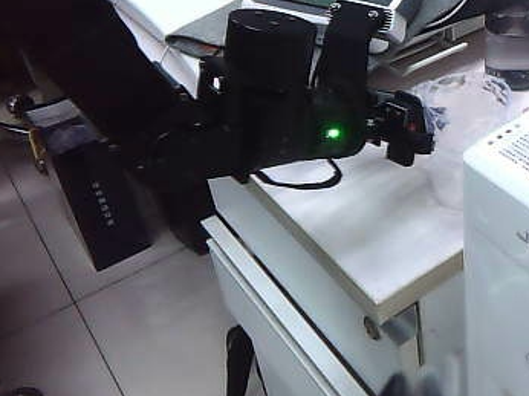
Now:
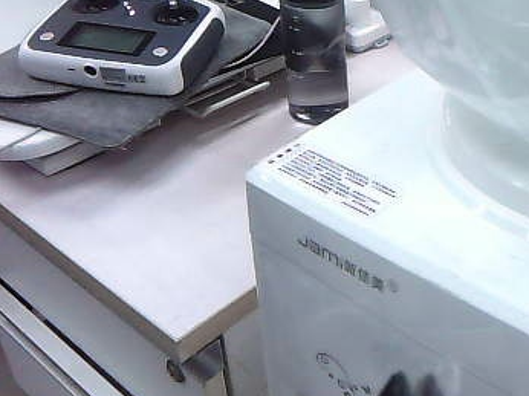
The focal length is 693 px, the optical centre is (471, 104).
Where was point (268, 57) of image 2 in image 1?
[468, 17]
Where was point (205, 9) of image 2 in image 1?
out of view
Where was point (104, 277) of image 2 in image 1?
[312, 229]
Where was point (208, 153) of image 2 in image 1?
hidden
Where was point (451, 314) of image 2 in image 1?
out of view
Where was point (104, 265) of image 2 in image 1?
[312, 217]
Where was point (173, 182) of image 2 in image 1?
hidden
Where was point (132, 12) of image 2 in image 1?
out of view
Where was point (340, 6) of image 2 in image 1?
out of view
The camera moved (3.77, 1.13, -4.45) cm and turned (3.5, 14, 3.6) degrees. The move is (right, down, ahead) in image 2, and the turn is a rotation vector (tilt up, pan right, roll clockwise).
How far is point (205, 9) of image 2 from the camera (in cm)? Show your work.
Same point in image 1: out of view, so can't triangulate
Depth by eye: about 78.2 cm
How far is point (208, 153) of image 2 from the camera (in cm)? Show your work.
Same point in image 1: hidden, so can't triangulate
Depth by eye: about 75.2 cm
